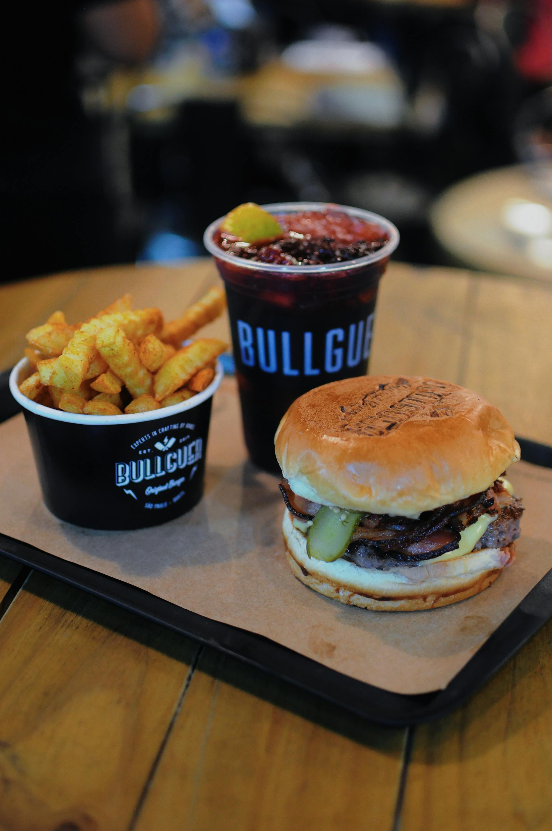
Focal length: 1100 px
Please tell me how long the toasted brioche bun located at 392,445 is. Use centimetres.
10.5 centimetres
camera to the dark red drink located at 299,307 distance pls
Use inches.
21.3 inches
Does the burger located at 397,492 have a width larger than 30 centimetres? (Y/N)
N
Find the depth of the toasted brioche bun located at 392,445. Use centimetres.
46.9 centimetres
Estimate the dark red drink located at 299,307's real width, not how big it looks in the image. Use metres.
0.095 metres
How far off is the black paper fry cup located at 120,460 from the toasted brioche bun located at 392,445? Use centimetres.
13.1 centimetres
